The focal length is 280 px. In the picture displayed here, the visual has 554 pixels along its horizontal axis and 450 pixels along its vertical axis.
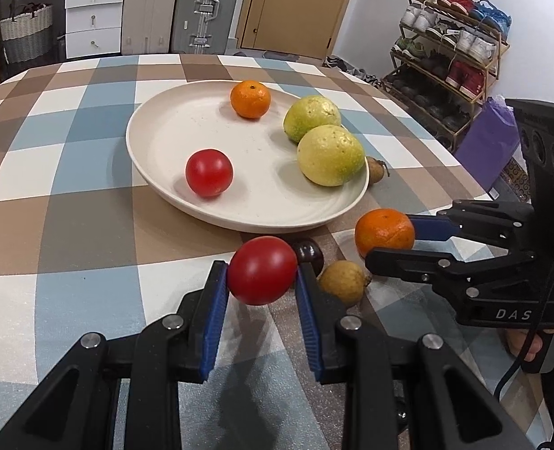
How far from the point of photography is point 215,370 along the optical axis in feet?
0.374

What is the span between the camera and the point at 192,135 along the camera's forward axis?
0.216 m

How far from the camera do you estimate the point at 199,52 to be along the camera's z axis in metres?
1.594

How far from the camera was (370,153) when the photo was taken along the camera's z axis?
28.8 centimetres

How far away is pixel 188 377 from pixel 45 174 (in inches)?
7.37

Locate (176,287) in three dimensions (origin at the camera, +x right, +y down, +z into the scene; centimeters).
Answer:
(-5.2, 3.3, 13.6)

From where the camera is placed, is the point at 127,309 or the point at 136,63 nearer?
the point at 127,309

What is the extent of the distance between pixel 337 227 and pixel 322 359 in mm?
136

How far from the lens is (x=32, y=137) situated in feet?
0.544

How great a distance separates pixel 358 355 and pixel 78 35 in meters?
2.073

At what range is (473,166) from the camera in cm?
112.9

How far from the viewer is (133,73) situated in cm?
28.0

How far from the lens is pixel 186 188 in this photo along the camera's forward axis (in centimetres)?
17.7

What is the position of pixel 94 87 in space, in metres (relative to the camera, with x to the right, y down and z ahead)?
(-0.213, -0.157, 0.240)

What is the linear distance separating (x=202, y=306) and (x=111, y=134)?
19.2cm

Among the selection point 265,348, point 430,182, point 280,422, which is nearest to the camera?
point 280,422

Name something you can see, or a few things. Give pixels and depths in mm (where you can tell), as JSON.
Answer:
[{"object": "red tomato", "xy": [208, 173], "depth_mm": 160}, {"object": "cream plate", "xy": [179, 168]}, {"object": "shoe rack", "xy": [448, 66], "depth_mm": 1127}]

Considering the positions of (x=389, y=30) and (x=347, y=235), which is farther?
(x=389, y=30)
